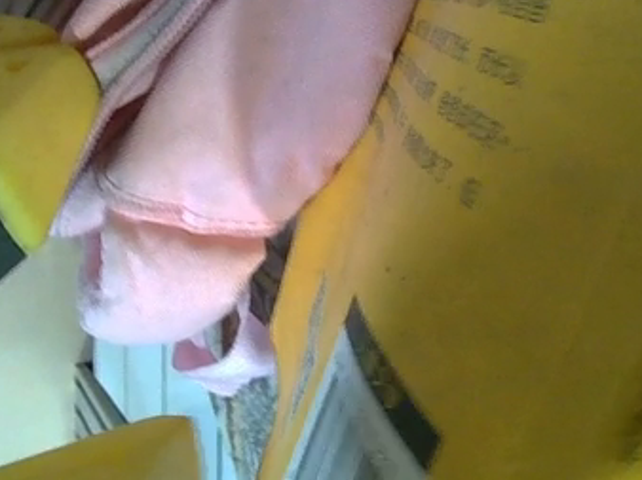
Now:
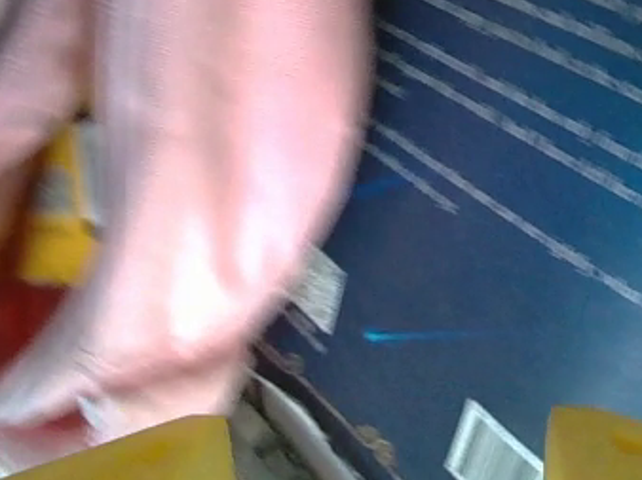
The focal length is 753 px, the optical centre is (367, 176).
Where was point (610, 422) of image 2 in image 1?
on the gripper
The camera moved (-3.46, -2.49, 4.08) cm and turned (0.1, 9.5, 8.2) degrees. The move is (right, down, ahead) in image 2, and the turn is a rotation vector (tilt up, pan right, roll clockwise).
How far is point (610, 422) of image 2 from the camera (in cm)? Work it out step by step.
In image 1: it moves with the camera, so can't triangulate
Estimated depth ~ 8.4 cm
